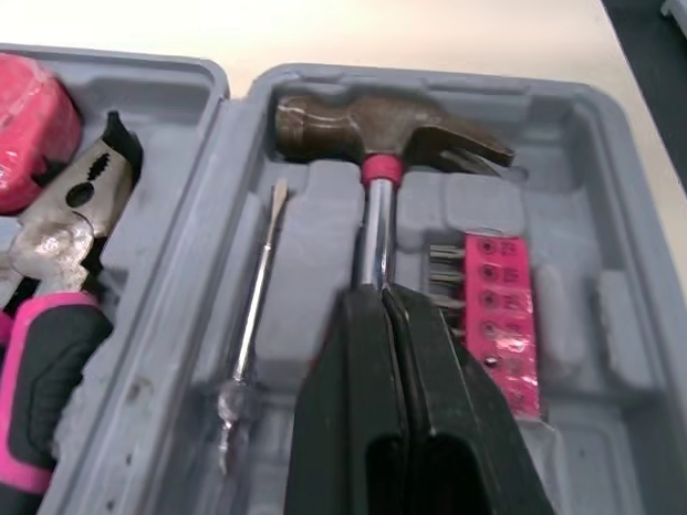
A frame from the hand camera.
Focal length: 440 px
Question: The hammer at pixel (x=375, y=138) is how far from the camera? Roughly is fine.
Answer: Roughly 13 cm

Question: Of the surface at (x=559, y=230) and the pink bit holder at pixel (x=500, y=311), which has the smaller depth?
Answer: The pink bit holder at pixel (x=500, y=311)

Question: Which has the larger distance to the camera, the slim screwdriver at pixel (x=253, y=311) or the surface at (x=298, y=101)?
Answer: The surface at (x=298, y=101)

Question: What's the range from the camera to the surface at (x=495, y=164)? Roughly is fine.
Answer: Roughly 13 cm

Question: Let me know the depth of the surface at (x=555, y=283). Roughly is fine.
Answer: Roughly 11 cm

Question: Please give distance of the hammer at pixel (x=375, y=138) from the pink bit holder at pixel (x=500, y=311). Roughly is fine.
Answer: Roughly 6 cm

